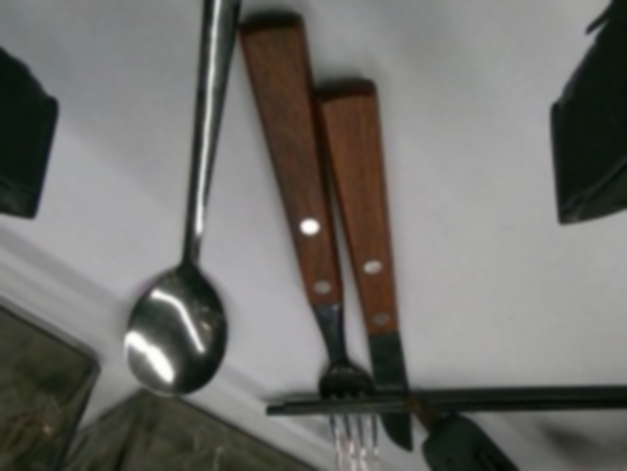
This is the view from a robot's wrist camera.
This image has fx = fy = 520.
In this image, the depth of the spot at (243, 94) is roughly 5.7 inches.
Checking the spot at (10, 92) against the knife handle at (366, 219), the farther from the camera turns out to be the knife handle at (366, 219).
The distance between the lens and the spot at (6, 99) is 3.3 inches.
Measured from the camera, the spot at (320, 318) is 7.6 inches away.
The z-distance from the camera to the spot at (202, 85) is 5.7 inches.
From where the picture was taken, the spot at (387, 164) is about 6.3 inches away.
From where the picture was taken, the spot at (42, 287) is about 7.5 inches away.
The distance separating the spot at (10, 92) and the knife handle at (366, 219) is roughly 3.9 inches.
